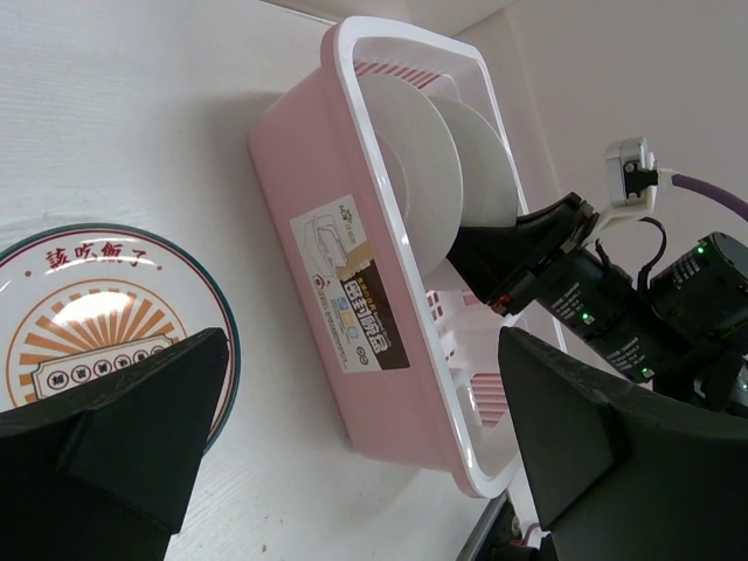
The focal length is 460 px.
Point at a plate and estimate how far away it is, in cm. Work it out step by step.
Position in the image: (411, 127)
Edge pixels: (395, 77), (449, 248)
Size in pixels = √((449 - 395)² + (248 - 77)²) = 179 px
True size ≈ 14.2 cm
Depth = focal length · true size / size in pixels = 460 · 14.2 / 179 = 36.5 cm
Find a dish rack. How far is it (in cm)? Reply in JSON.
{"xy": [433, 409], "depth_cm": 36.9}
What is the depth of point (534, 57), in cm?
71.3
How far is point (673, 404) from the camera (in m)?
0.082
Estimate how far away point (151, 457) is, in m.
0.102
